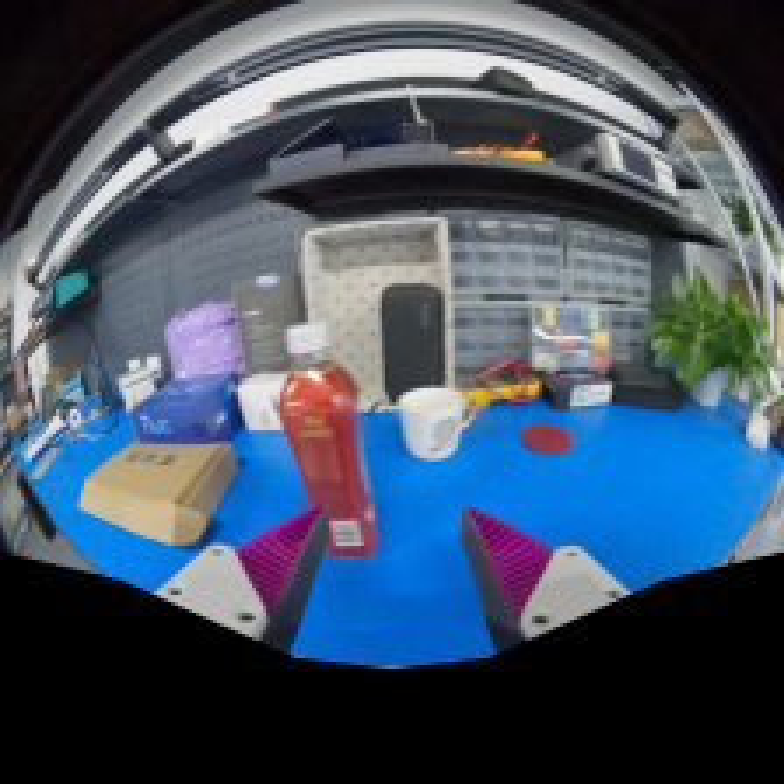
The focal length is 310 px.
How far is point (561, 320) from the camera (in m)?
0.601
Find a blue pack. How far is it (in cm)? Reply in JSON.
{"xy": [201, 411], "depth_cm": 41.9}
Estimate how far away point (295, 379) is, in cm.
20.0
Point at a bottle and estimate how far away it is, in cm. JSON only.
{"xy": [316, 397], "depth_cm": 19.6}
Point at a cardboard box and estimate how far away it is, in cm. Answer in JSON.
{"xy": [166, 495], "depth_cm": 25.2}
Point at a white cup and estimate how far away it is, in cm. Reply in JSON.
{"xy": [432, 418], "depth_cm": 37.8}
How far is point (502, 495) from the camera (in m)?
0.335
